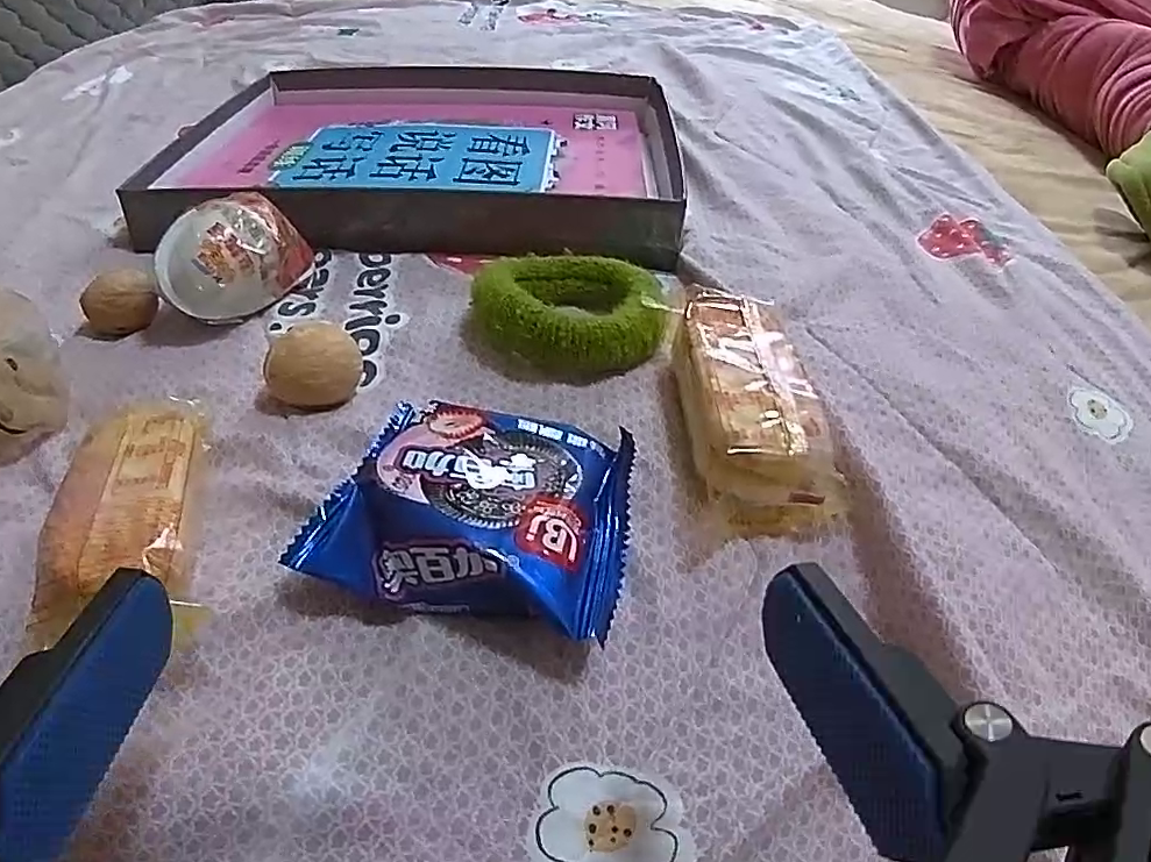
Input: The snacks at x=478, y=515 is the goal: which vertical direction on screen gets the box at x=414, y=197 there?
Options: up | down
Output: down
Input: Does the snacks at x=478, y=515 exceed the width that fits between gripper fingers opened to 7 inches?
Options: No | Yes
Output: No
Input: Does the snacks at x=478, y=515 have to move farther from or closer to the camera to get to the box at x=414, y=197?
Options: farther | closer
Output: farther
